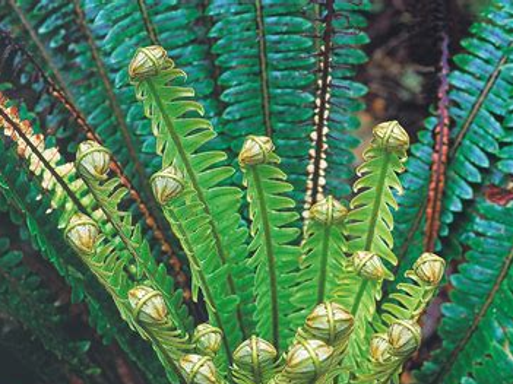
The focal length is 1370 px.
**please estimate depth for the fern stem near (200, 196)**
88.7 cm

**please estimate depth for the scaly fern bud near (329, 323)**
77.0 cm

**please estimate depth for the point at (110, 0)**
100.6 cm

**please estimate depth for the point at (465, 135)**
105.2 cm

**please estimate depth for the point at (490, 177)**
107.0 cm

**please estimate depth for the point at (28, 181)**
92.9 cm

